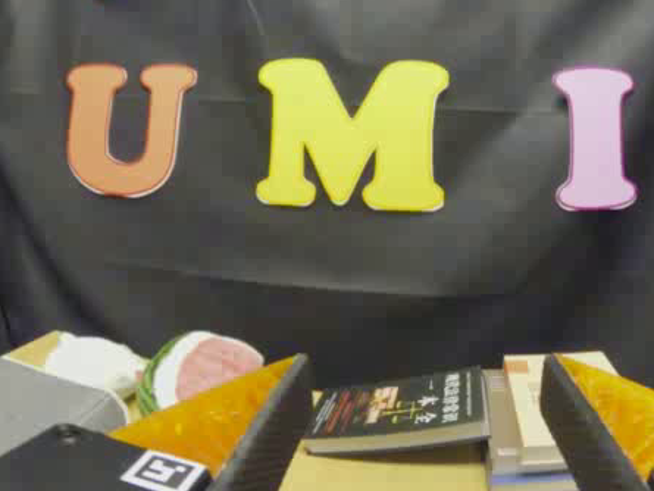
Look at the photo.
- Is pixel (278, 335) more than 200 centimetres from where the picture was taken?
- no
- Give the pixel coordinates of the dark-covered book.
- (401, 412)
